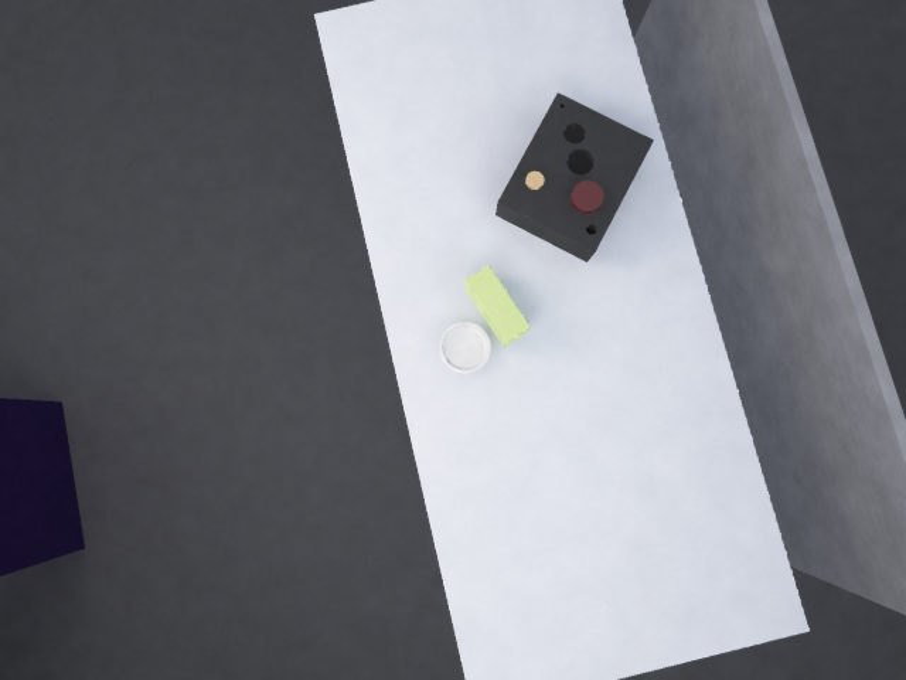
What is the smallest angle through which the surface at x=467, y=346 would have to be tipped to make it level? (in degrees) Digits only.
0
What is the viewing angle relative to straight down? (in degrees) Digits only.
8
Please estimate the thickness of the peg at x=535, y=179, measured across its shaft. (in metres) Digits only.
0.029
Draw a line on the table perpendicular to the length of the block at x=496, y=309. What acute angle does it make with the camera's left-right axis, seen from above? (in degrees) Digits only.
29
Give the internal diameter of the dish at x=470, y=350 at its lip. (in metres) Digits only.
0.076
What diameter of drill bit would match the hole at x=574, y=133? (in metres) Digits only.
0.035
